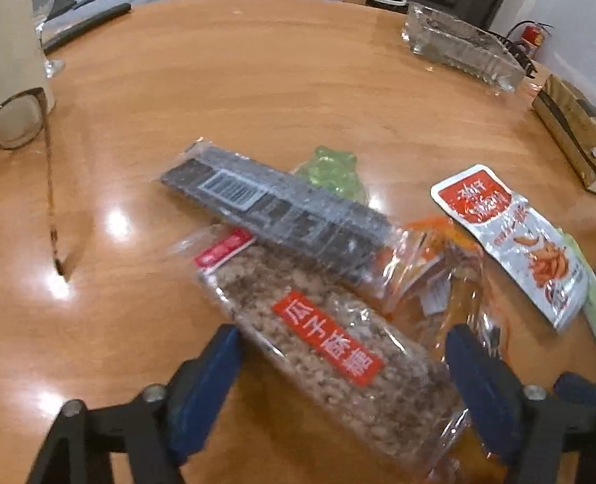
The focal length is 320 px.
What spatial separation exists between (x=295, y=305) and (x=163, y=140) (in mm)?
140

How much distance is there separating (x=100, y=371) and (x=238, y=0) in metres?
0.471

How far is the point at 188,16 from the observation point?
311 millimetres

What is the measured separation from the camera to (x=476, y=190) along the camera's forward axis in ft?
0.632

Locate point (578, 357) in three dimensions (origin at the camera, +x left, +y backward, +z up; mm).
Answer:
(-174, -133, -75)

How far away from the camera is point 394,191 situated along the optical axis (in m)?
0.184

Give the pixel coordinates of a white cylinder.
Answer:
[2, 22]

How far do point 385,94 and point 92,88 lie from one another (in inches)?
10.32

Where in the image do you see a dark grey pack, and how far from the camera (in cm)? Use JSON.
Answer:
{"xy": [283, 209], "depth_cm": 14.1}

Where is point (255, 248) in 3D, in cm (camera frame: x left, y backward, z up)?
(1.8, -13.4, -0.3)

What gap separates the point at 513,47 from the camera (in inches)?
14.65

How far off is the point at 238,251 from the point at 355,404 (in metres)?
0.077

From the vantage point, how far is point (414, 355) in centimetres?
11.1

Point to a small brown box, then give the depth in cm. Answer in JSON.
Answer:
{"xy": [585, 136], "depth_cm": 22.3}

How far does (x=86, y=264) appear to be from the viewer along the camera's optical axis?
5.31 inches

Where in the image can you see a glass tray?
(465, 48)

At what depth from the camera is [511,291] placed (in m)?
0.155

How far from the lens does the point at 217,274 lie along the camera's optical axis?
5.06 inches

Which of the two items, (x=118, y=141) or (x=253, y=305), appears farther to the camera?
(x=118, y=141)

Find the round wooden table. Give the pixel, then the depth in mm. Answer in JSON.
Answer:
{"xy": [252, 89], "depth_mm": 225}

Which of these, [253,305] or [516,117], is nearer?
[253,305]

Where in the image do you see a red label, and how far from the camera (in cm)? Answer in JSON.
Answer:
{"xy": [330, 339], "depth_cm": 11.3}
